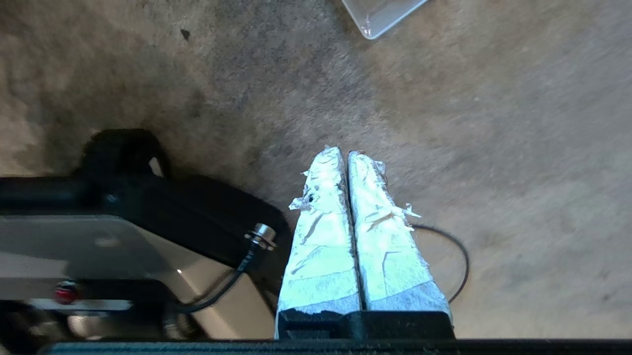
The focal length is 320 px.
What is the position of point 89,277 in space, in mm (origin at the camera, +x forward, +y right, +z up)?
(353, -258, -111)

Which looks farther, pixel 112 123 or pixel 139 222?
pixel 112 123

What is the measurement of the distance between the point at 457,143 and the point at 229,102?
0.367m

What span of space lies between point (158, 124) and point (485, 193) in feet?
1.859

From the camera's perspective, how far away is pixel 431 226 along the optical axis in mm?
602

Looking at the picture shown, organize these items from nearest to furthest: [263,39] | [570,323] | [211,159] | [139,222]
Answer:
[139,222] → [263,39] → [211,159] → [570,323]

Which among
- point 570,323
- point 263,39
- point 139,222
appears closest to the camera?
point 139,222

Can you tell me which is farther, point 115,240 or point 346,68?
point 346,68

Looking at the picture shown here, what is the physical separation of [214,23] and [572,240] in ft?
2.462

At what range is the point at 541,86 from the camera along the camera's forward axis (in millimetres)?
460

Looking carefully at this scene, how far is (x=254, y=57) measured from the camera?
0.456 m

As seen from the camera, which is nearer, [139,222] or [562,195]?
[139,222]

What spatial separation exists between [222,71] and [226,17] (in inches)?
2.86

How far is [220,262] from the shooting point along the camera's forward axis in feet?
1.149

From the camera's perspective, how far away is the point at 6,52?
46.9cm

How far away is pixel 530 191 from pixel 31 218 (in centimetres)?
69.2

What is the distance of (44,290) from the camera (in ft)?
1.202

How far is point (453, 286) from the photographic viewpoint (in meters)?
0.712

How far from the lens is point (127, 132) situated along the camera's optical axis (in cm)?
46.9

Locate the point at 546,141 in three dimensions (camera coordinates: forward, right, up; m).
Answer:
(0.505, 0.361, 0.061)

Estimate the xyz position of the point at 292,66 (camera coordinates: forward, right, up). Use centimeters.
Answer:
(46.0, -4.0, 16.3)

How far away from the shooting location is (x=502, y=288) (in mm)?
711

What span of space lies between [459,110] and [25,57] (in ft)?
2.156
